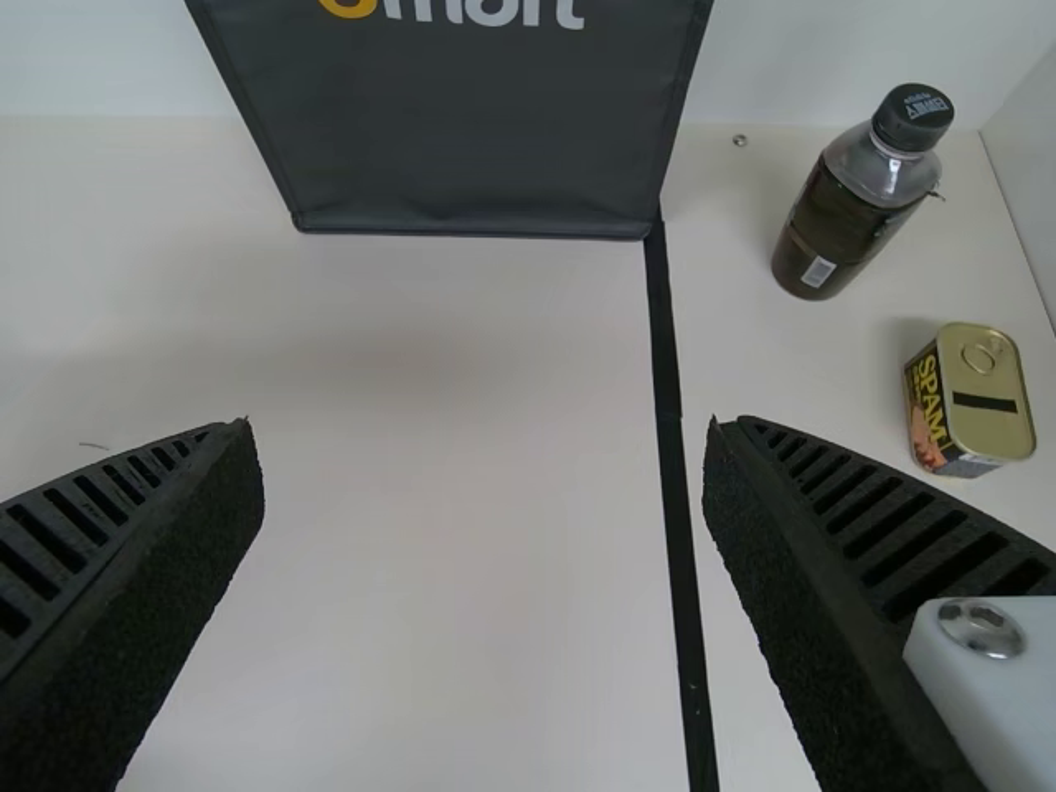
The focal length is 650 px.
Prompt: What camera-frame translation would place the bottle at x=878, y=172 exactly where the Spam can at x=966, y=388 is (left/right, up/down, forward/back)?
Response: Right: 7.3 cm, then down: 13.8 cm, then forward: 2.5 cm.

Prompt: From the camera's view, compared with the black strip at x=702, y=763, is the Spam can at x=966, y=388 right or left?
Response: Right.

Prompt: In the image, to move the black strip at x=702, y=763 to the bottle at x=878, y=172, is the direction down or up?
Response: Up.

